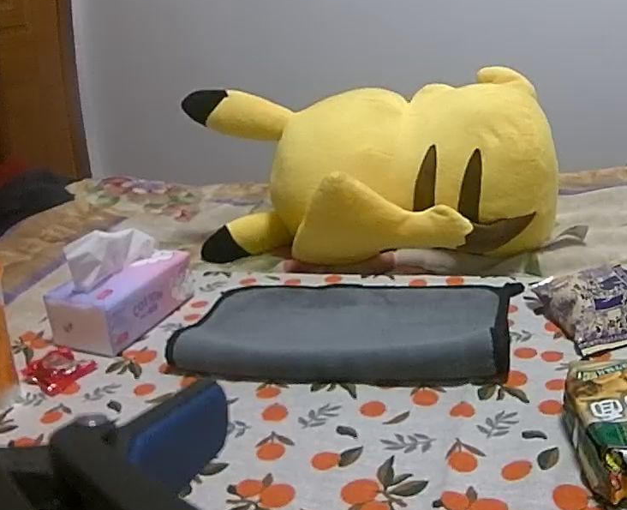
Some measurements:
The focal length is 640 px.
Is the point at (118,12) more distant from the camera than 100 centimetres?
(A) No
(B) Yes
Answer:
(B) Yes
Camera-to-point at (9,14) range?
(A) 308.5 centimetres
(B) 176.0 centimetres
(C) 540.9 centimetres
(D) 100.4 centimetres
Answer:
(B) 176.0 centimetres
Length of the straight line joining the point at (306,333) and the point at (533,130)?
(A) 26.9 centimetres
(B) 85.2 centimetres
(C) 58.0 centimetres
(D) 39.5 centimetres
Answer:
(D) 39.5 centimetres
